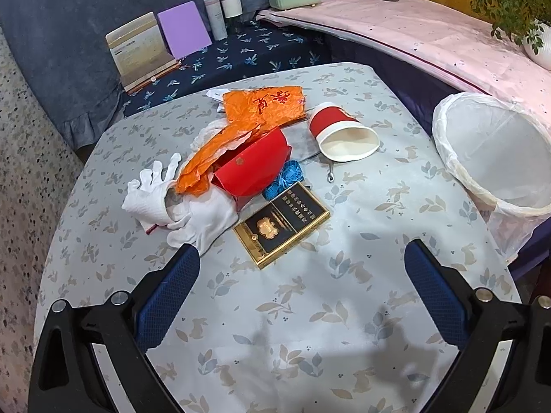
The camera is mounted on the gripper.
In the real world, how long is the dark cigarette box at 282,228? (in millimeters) Roughly 93 mm.
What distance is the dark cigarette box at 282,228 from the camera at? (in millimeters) Roughly 255 mm.
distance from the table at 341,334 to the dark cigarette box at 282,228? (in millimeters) Roughly 122 mm.
